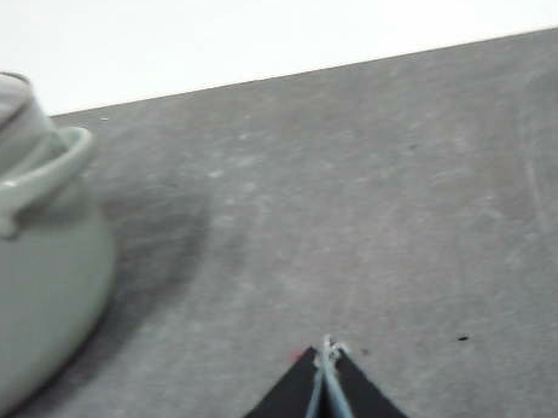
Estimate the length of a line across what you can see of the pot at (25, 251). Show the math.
Actual size: about 18.9 cm
Edges: (24, 80), (24, 396)
Size in the image = 396 - 80 = 316 px
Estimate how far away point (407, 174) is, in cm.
44.5
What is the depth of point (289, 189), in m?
0.463
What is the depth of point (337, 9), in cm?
67.3
